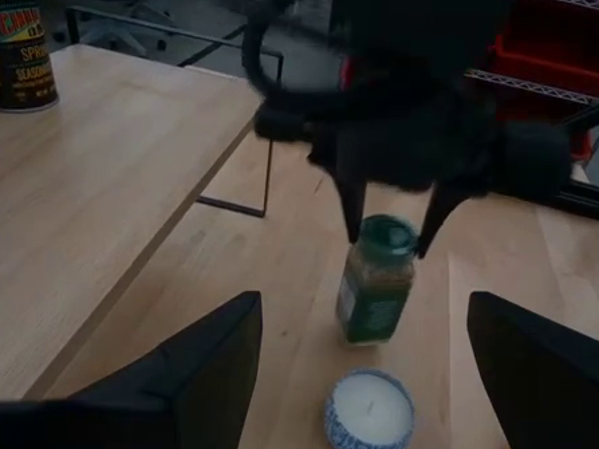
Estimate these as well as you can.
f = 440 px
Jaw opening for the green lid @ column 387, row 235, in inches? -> approximately 1.6in
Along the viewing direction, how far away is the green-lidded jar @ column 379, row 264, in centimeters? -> approximately 30.4cm
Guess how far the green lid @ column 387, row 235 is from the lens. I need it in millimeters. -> approximately 310mm
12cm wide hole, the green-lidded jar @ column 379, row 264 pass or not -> yep
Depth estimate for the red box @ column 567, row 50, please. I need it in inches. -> approximately 71.6in
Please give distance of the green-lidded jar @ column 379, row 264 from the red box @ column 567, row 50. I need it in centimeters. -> approximately 197.6cm
